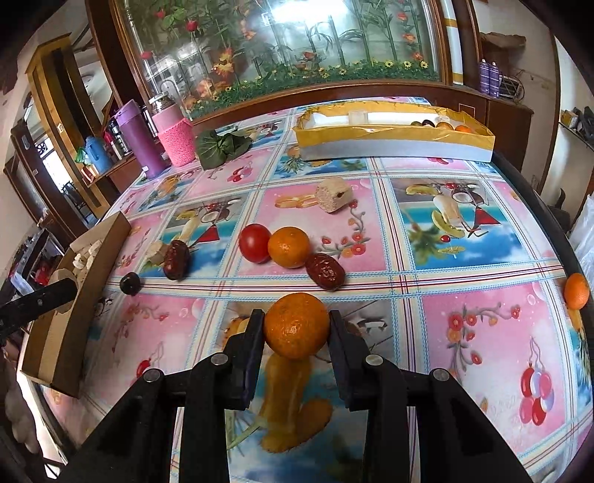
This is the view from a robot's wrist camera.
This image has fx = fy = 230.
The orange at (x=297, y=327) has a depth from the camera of 10.7 cm.
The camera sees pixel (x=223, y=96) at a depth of 108.6 cm.
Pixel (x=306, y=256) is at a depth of 17.0 cm.
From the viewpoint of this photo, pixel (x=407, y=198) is 20.6 cm away.
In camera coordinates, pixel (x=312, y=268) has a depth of 16.1 cm.
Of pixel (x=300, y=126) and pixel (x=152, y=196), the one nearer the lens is pixel (x=300, y=126).
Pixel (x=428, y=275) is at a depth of 14.7 cm.
